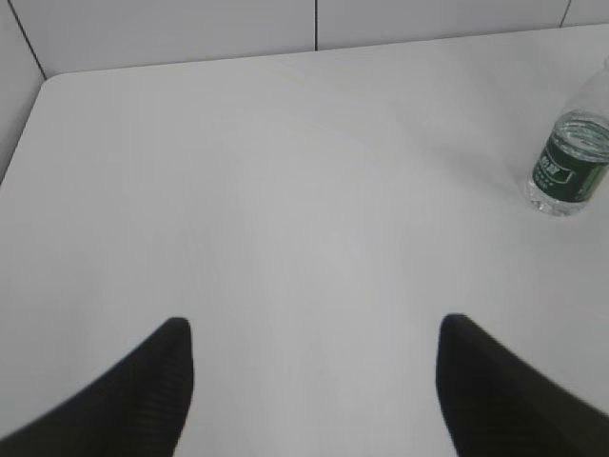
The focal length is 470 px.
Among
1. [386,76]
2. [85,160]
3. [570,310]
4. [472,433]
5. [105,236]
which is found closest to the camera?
[472,433]

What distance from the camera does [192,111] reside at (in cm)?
61.7

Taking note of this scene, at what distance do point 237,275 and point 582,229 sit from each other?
339 millimetres

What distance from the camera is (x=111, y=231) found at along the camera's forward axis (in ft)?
1.574

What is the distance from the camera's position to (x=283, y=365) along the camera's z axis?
377 mm

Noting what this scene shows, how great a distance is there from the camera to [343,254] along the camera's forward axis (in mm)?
451

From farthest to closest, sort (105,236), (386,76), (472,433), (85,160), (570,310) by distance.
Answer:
(386,76) → (85,160) → (105,236) → (570,310) → (472,433)

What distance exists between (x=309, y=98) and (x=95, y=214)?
1.005 feet

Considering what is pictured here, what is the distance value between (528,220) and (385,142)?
18.1cm

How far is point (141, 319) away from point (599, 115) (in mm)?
431

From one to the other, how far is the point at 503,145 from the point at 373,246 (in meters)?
0.222

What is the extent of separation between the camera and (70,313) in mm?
416

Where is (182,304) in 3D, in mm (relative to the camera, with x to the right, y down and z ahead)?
(-109, 81, 419)

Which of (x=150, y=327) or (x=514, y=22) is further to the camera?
(x=514, y=22)

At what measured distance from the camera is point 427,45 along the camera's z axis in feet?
2.342

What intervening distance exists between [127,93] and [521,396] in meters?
0.664

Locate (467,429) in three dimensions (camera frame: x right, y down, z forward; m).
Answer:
(0.032, 0.043, 0.093)

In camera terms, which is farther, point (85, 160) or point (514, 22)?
point (514, 22)

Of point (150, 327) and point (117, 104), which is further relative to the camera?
point (117, 104)

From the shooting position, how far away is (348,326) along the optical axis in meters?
0.399

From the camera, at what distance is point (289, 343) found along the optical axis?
1.281 ft

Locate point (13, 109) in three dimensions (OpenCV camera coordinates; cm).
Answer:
(-37.6, -13.3, 61.1)

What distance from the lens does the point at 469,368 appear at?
9.4cm
